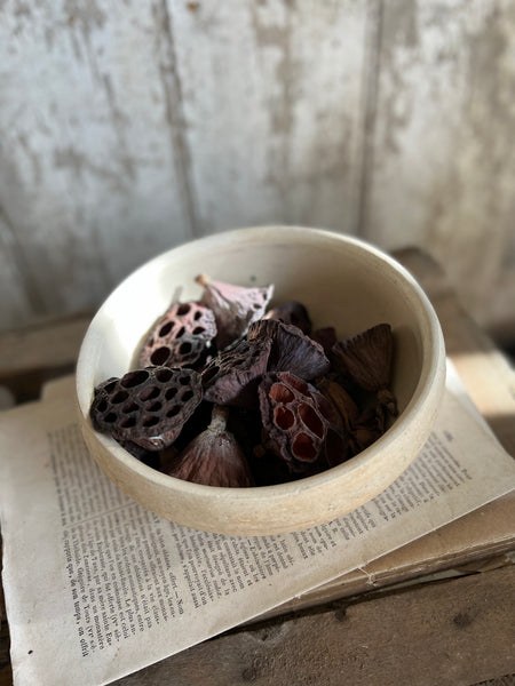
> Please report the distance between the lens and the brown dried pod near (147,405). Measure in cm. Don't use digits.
fifty-five centimetres
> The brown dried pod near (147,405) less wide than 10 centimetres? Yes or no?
yes
